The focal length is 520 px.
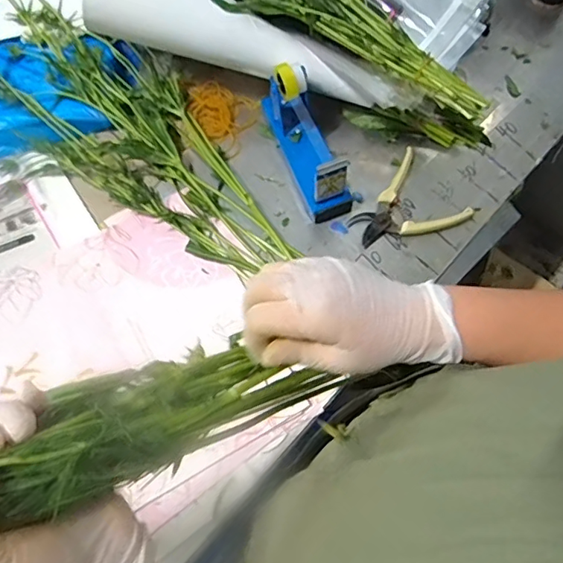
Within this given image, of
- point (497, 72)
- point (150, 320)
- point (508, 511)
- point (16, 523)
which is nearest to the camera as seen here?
point (508, 511)

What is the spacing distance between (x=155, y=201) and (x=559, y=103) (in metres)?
0.589

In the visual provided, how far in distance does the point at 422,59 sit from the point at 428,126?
109 millimetres

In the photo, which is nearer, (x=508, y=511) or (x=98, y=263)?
(x=508, y=511)

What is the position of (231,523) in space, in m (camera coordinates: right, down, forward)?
(-0.053, 0.266, 0.596)

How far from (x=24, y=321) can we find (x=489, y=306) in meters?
0.554

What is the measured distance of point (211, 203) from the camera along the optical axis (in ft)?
2.293

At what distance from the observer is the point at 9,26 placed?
77.6cm

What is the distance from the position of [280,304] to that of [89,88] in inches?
22.07

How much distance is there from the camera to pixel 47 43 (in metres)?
0.756

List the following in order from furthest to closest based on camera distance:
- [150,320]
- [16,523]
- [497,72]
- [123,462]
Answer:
1. [497,72]
2. [150,320]
3. [123,462]
4. [16,523]

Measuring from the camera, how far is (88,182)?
2.390ft

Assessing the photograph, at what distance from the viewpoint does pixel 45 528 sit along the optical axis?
25.1 cm

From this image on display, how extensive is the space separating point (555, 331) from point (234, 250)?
17.25 inches

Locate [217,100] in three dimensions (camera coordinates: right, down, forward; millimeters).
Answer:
(-93, -266, 759)

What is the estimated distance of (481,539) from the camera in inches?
7.61

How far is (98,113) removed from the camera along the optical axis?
2.374 ft

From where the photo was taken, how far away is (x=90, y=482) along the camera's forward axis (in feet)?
0.872

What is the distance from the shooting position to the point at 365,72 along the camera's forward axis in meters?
0.645

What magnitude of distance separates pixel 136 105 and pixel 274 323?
520mm

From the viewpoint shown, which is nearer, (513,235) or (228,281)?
(228,281)

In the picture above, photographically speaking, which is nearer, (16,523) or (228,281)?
(16,523)

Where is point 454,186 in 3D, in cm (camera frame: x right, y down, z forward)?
(24.3, -13.3, 70.0)
